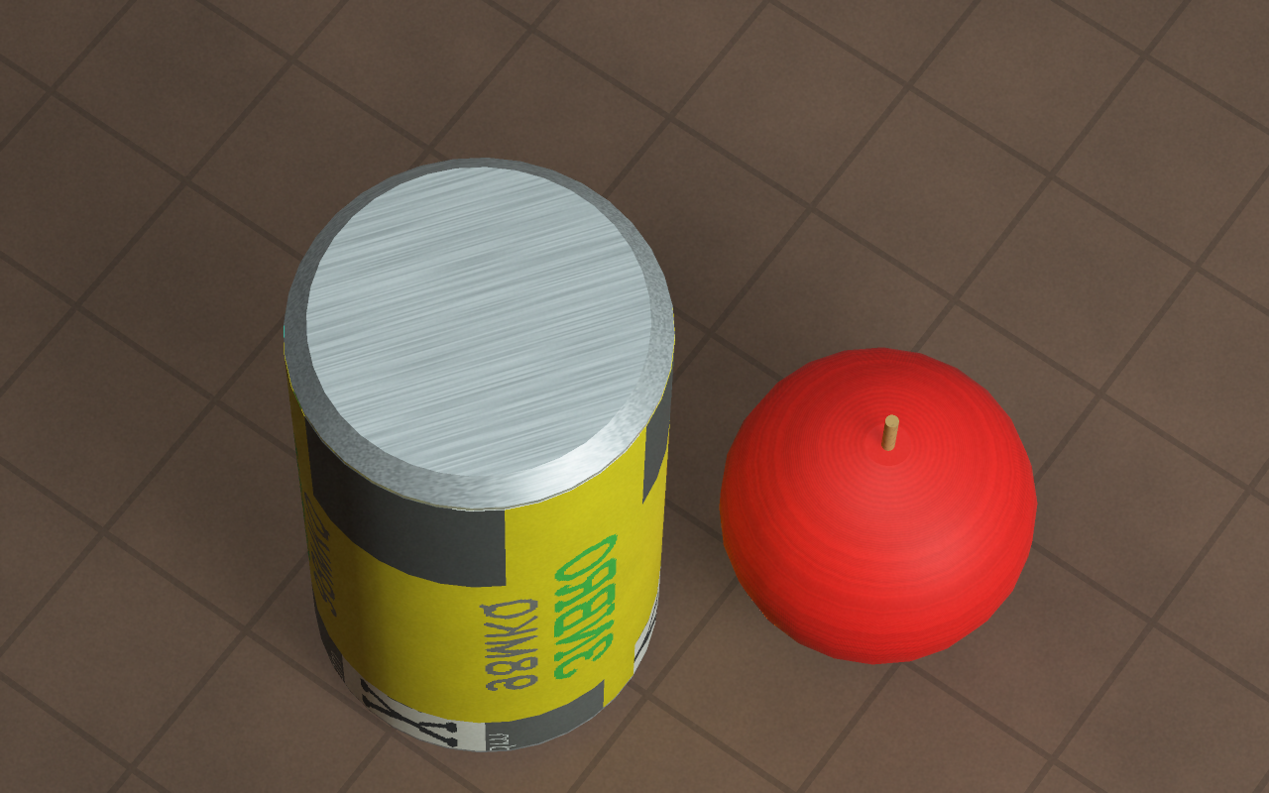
Q1. For this image, is the can at (482, 448) less than 1 m away from the camera? Yes or no?
A1. Yes

Q2. For this image, is the spot at pixel (461, 362) less than 0.47 m away from the camera? Yes or no?
A2. No

Q3. For this image, is the spot at pixel (323, 361) less than 2 m away from the camera? Yes or no?
A3. Yes

Q4. For this image, is the spot at pixel (404, 601) less than 2 m away from the camera? Yes or no?
A4. Yes

Q5. For this image, is the spot at pixel (980, 547) less than 1.2 m away from the camera? Yes or no?
A5. Yes

Q6. For this image, is the spot at pixel (983, 477) less than 1 m away from the camera? Yes or no?
A6. Yes

Q7. What's the z-distance of the spot at pixel (705, 95) from the camera? Use a full sentence.
A7. The z-distance from the camera to the spot at pixel (705, 95) is 0.894 m.

Q8. I'd like to know the distance between the spot at pixel (863, 638) and the can at (482, 448). Use a full sentence.
A8. From the spot at pixel (863, 638) to the can at (482, 448) it is 0.113 m.

